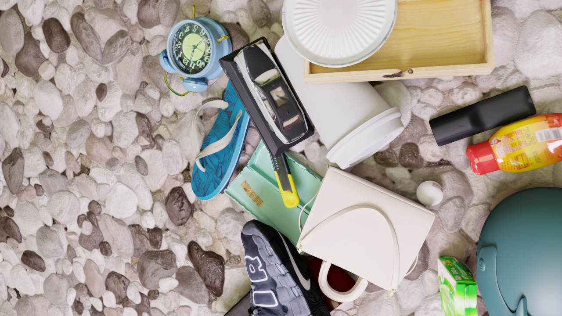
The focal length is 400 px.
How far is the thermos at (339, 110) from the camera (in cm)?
63.7
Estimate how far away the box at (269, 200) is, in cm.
73.2
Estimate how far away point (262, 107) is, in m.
0.626
